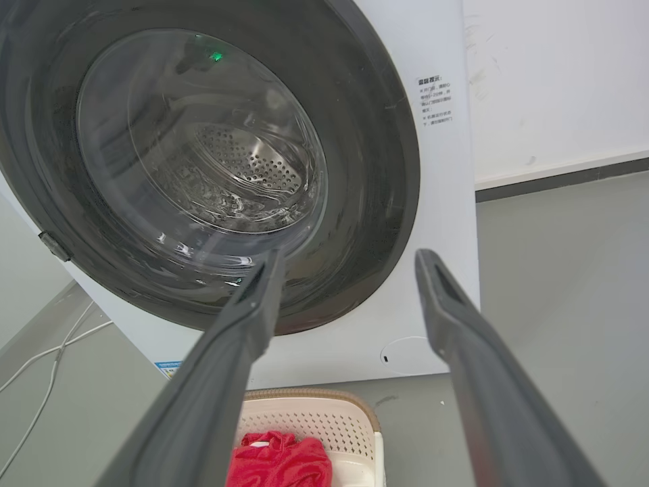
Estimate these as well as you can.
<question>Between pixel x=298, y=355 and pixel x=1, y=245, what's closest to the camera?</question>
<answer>Pixel x=298, y=355</answer>
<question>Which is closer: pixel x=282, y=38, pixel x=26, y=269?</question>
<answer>Pixel x=282, y=38</answer>
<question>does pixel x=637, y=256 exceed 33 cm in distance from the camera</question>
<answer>Yes</answer>
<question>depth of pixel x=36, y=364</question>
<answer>111.7 cm</answer>
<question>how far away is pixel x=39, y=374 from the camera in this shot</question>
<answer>106.8 cm</answer>
